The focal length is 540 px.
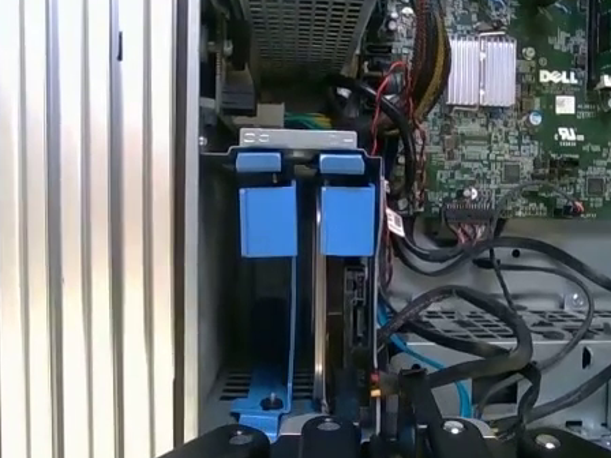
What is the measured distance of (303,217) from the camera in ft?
0.747

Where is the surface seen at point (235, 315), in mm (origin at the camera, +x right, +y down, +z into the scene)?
(-42, 53, 331)

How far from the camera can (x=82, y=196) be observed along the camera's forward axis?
350 millimetres

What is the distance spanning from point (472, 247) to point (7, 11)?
12.89 inches

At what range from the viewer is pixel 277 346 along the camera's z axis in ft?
1.105

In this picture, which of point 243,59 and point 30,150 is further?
point 30,150

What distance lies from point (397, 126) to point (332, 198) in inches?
3.30

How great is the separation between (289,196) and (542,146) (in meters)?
0.218

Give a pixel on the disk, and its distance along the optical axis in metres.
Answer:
(348,310), 0.210 metres

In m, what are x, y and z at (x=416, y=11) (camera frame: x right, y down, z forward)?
(0.057, -0.111, 0.273)

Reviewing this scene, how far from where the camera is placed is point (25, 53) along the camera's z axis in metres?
0.347

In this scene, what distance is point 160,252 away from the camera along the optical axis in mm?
352

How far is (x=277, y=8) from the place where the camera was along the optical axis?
21.4 cm

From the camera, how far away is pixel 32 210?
0.349 meters

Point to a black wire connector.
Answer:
(379, 408)

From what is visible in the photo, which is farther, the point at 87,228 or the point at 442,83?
the point at 87,228

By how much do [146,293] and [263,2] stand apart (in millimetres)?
212

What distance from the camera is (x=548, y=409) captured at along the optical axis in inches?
10.16

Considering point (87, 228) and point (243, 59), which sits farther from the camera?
point (87, 228)
